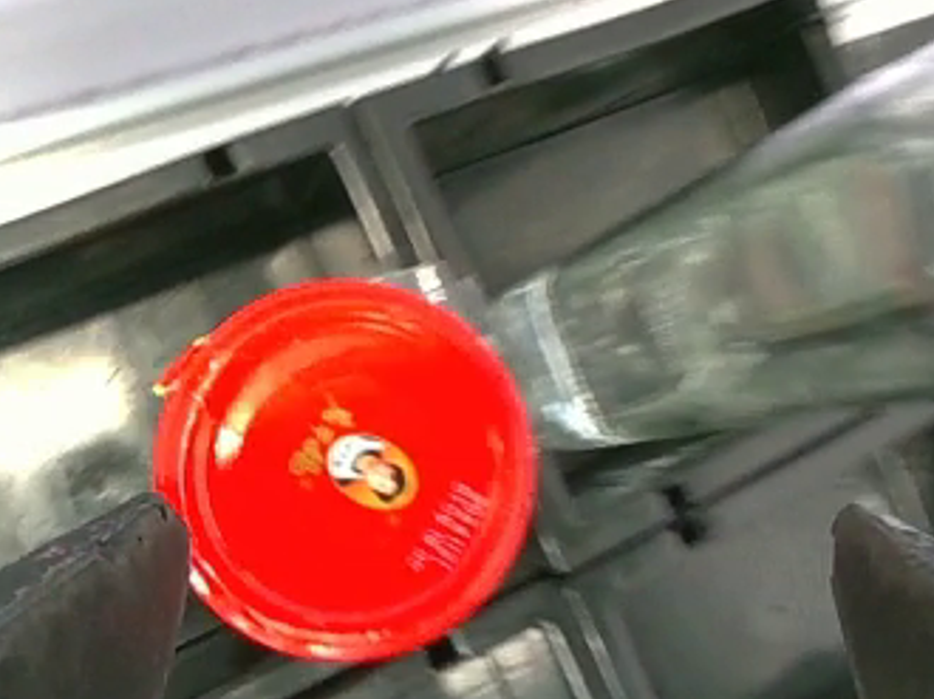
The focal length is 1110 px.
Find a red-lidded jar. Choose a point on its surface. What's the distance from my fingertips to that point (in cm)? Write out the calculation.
Where the fingertips would meet: at (516, 533), depth ≈ 14.9 cm
Red-lidded jar: at (346, 465), depth ≈ 18.8 cm
Ahead = object depth − fingertip depth = 18.8 − 14.9 = 3.9 cm
Right of the fingertips ≈ -2.9 cm
Down from the fingertips ≈ -0.6 cm
Distance = √(ahead² + right² + down²) = √(3.9² + (-2.9)² + (-0.6)²) = 4.9 cm
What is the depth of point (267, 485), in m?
0.183
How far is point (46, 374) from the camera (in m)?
0.298
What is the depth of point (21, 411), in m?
0.295
